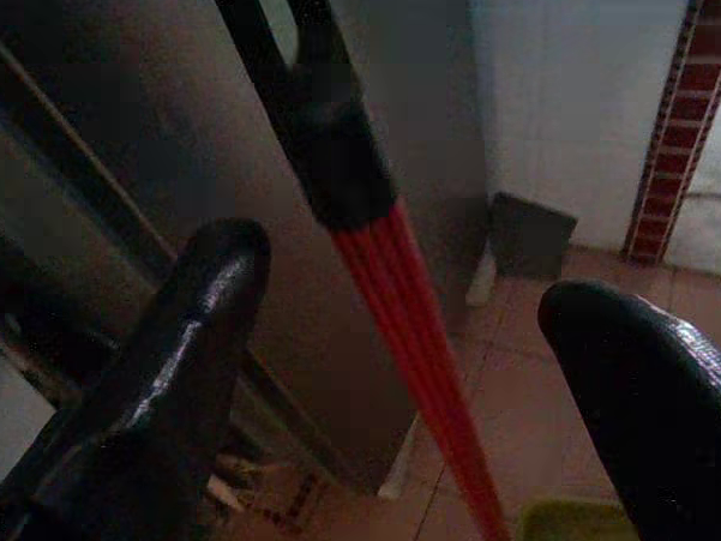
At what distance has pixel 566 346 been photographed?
94mm

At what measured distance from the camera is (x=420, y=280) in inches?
4.78

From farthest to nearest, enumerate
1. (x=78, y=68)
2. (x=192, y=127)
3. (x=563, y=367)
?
(x=192, y=127) > (x=78, y=68) > (x=563, y=367)

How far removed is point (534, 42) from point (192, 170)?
659 mm

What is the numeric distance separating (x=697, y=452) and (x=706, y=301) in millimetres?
1008

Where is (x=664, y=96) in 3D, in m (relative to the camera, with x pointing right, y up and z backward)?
(0.456, 0.262, -0.727)

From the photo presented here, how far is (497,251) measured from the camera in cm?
100.4

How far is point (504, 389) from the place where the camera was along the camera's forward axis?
866mm

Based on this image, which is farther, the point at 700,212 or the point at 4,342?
the point at 700,212

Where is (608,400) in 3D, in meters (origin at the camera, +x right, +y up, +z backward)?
(0.042, -0.022, -0.082)

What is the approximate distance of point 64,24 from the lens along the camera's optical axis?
0.237m

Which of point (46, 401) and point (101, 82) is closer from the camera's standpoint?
point (101, 82)

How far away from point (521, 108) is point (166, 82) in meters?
0.718

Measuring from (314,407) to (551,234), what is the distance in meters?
0.672

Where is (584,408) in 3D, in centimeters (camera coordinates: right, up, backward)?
(4.1, -2.5, -8.9)

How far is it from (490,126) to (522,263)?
11.06 inches

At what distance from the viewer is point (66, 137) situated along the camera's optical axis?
25.4 centimetres

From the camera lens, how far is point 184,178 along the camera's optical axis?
0.315m

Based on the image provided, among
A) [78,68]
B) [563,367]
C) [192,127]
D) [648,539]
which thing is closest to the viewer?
[648,539]

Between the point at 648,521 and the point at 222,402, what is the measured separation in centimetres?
6.7

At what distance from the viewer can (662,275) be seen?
93.5cm

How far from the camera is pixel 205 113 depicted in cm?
31.6

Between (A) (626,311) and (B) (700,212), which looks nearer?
(A) (626,311)
